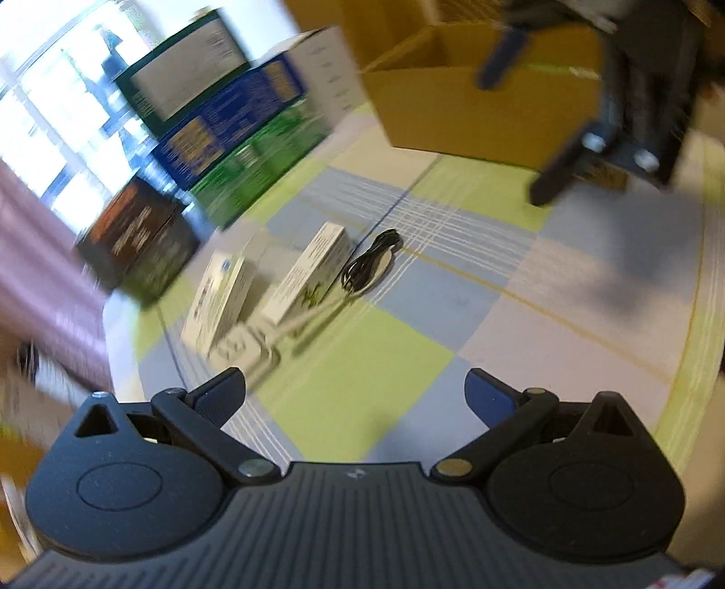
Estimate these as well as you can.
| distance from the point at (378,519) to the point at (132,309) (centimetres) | 63 |
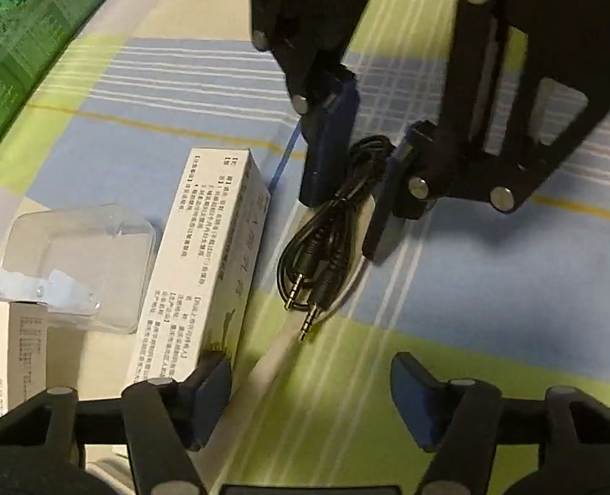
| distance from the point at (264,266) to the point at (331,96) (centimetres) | 8 |
